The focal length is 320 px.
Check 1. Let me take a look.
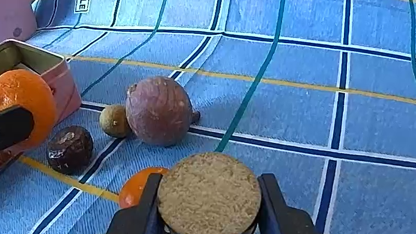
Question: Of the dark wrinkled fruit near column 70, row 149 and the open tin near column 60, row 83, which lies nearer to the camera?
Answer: The dark wrinkled fruit is closer to the camera.

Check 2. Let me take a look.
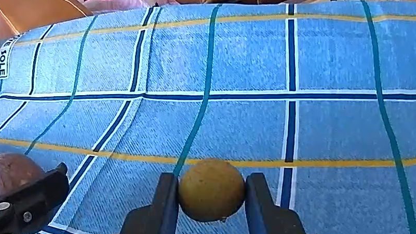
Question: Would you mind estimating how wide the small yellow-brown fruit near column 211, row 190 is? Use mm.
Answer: 23 millimetres

